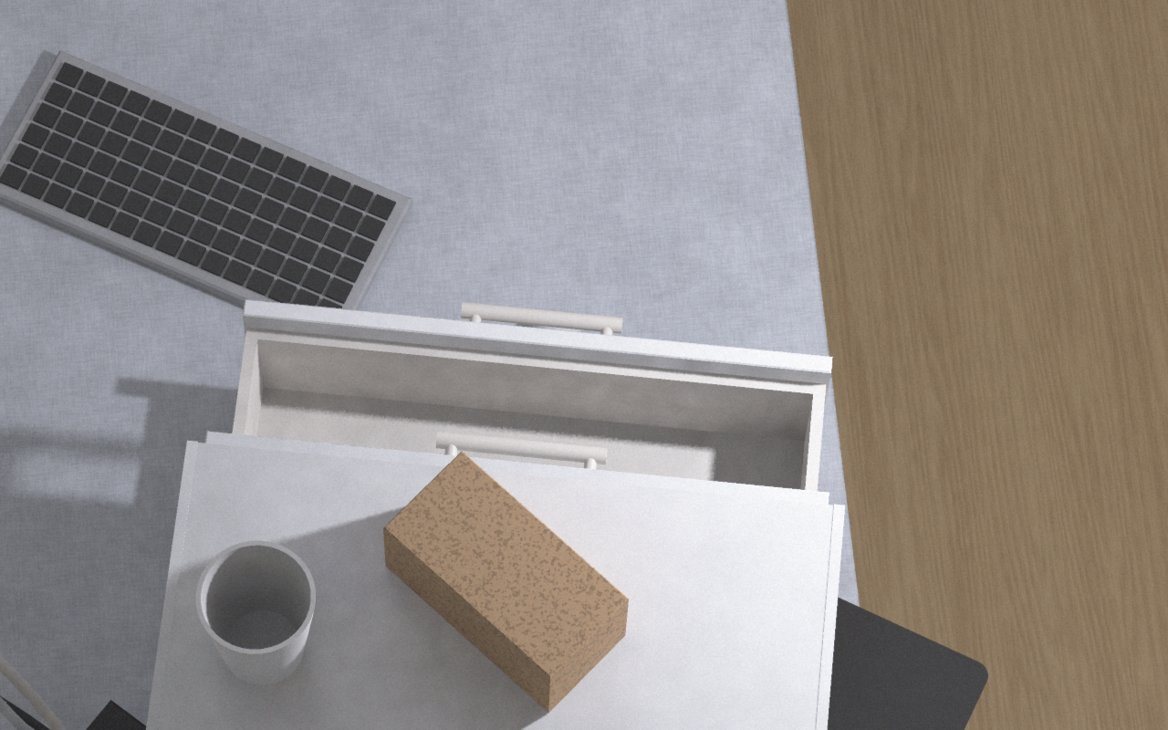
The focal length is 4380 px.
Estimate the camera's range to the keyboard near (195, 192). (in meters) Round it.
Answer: 3.3 meters from the camera.
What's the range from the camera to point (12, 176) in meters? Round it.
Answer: It's 3.3 meters away.
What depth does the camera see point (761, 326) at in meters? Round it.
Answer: I'd estimate 3.3 meters.
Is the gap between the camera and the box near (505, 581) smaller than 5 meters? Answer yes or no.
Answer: Yes.
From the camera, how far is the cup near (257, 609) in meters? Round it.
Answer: The camera is 2.7 meters from the cup near (257, 609).
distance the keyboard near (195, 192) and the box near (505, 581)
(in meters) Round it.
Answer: ~0.8 meters
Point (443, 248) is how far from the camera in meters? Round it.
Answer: Approximately 3.3 meters.
